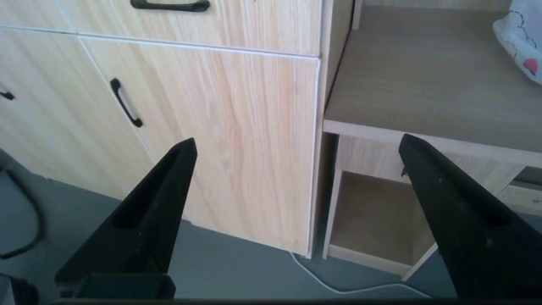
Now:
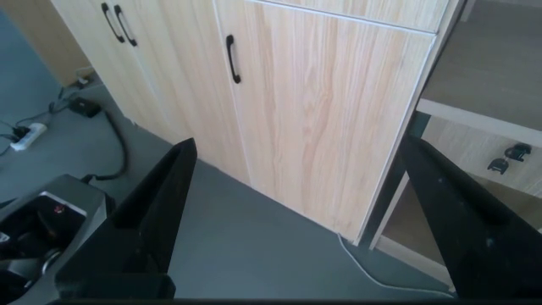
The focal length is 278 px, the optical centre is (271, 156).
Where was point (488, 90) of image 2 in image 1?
[386, 99]
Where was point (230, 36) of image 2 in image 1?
[115, 80]
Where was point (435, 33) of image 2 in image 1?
[318, 57]
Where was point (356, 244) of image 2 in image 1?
[309, 257]
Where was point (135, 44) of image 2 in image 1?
[12, 97]
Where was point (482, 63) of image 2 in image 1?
[378, 71]
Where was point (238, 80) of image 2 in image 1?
[139, 124]
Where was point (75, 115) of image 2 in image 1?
out of view
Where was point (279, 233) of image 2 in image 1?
[229, 265]
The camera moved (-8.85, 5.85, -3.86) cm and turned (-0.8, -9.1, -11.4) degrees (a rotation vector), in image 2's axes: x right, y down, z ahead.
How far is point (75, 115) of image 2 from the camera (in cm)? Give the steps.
Same point in image 1: out of view, so can't triangulate
Depth ~ 142.0 cm
